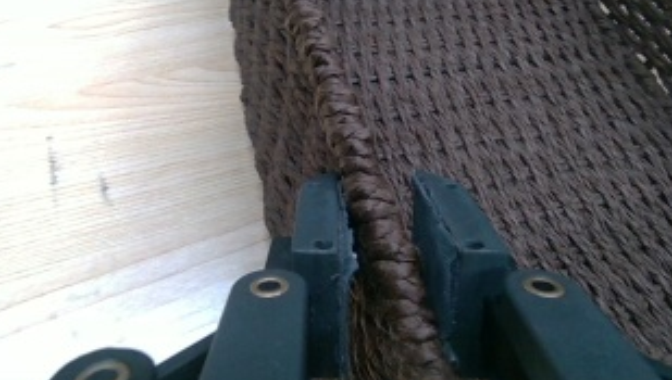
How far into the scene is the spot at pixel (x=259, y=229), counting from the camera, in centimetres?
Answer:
about 21.8 cm
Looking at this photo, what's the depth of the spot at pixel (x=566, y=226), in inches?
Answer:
about 8.8 in
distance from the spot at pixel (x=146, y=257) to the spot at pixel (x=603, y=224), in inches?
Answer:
about 8.4 in
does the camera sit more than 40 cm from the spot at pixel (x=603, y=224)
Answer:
no
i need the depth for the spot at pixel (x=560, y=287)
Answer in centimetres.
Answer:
about 7.0 cm
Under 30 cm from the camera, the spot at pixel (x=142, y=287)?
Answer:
yes
